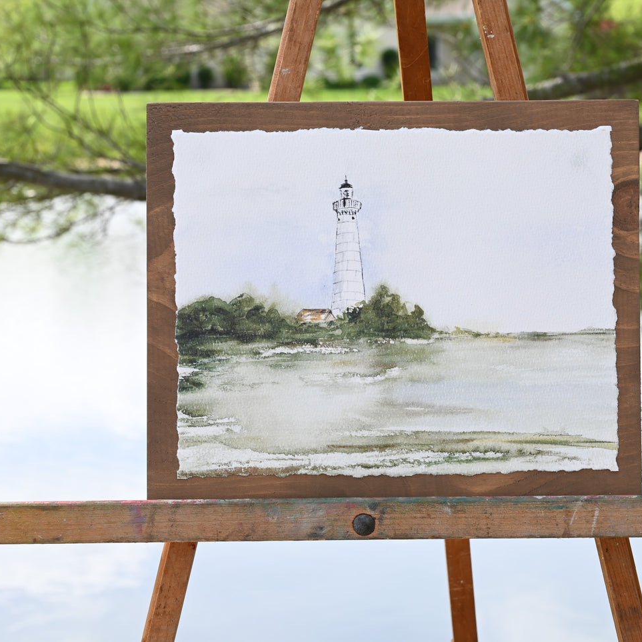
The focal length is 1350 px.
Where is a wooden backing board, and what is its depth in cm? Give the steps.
Position in the image: (386, 120)
Endpoints: (147, 305), (637, 274)
Span in pixels = √((637 - 147)² + (305 - 274)²) = 491 px
Real span ≈ 40.0 cm
Depth = focal length × real span / span in pixels = 1350 × 40.0 / 491 = 110.0 cm
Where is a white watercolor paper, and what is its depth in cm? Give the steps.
Position in the image: (437, 259)
Endpoints: (179, 301), (611, 301)
Span in pixels = 611 - 179 = 432 px
Real span ≈ 35.3 cm
Depth = focal length × real span / span in pixels = 1350 × 35.3 / 432 = 110.3 cm
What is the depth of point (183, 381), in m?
1.10
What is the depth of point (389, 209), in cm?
110.3
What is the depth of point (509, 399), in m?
1.11
